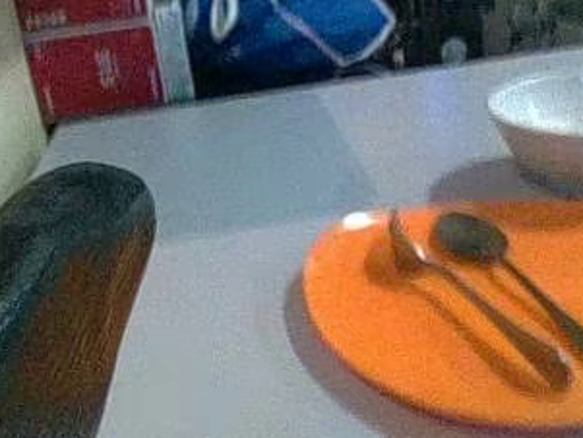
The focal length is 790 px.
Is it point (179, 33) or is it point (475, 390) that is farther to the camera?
point (179, 33)

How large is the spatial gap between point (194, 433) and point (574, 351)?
183 millimetres

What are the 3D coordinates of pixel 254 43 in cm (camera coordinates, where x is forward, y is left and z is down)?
(94.6, 4.3, -21.1)

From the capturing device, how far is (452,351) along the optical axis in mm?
393

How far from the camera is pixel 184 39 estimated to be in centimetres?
92.3

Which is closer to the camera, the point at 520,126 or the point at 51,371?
the point at 51,371

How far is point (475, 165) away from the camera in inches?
24.18

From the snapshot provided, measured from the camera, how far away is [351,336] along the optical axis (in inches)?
16.15

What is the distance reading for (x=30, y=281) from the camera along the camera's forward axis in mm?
72

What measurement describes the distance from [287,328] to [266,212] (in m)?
0.159

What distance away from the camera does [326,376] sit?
40.2cm

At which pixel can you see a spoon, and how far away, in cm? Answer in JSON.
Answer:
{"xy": [525, 285], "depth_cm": 42.5}

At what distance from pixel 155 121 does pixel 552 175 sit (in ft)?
1.519

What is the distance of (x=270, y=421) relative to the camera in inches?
14.92

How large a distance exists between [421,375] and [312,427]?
56mm

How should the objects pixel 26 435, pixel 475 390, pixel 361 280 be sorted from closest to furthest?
1. pixel 26 435
2. pixel 475 390
3. pixel 361 280

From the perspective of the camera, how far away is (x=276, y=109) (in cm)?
82.9

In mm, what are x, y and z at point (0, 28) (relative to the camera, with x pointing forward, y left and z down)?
(818, 298, -197)

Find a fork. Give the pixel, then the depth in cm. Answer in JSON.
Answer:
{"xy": [473, 297], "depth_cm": 42.6}
